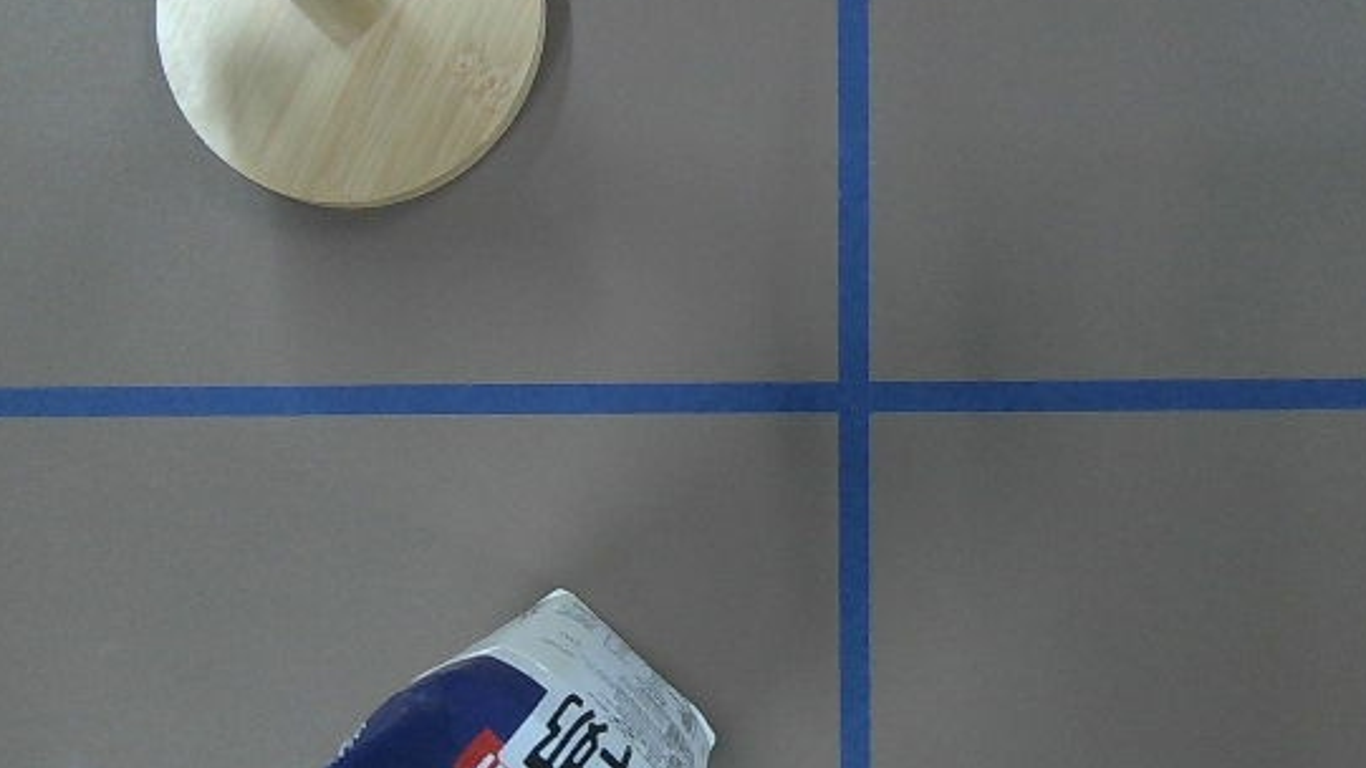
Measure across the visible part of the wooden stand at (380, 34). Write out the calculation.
True size ≈ 12.5 cm
Edges: (157, 34), (541, 34)
Apparent size = 541 - 157 = 384 px
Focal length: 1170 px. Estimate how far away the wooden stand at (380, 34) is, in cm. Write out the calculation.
Distance from the camera = focal length * true size / apparent size = 1170 * 12.5 / 384 = 38.1 cm
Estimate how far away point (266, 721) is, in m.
0.39
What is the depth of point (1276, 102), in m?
0.38
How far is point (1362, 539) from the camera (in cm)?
37.5
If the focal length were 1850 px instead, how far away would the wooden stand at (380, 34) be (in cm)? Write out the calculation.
Distance from the camera = focal length * true size / apparent size = 1850 * 12.5 / 384 = 60.2 cm
